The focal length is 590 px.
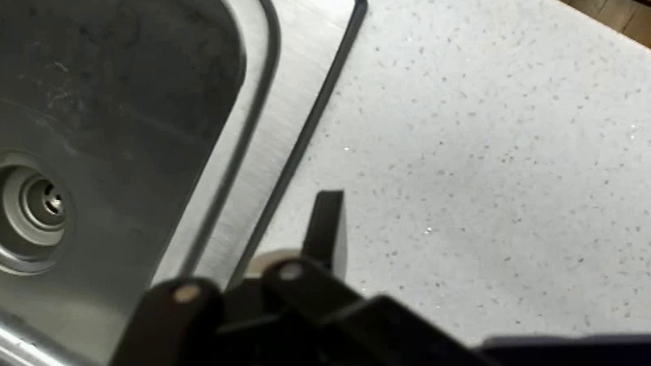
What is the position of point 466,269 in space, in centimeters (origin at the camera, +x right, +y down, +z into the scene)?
(8.1, 5.0, 33.5)

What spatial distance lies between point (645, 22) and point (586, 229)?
92.5cm

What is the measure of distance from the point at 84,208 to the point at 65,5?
0.175 metres

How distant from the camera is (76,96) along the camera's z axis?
51.8cm

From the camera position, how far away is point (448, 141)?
0.318 m

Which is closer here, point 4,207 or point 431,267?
point 431,267

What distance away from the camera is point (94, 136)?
524 millimetres

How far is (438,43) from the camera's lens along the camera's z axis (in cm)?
30.6

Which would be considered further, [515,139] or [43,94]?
[43,94]

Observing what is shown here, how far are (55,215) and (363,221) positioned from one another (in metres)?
0.364

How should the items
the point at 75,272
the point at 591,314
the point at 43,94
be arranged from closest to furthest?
the point at 591,314, the point at 43,94, the point at 75,272

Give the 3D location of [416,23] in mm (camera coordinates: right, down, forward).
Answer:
(49, -85, 306)

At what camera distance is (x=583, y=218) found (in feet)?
1.018

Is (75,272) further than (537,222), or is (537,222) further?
(75,272)

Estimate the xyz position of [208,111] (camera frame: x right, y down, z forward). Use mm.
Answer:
(-93, -59, 487)

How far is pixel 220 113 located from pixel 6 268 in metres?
0.269

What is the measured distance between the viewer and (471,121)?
312mm

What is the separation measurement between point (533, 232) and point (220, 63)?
280 mm

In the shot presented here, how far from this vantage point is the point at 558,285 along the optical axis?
0.324 meters

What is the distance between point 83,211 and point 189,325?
48.5cm

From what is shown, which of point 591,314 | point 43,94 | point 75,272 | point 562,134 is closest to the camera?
point 562,134

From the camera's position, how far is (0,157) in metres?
0.561

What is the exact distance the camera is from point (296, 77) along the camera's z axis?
327mm
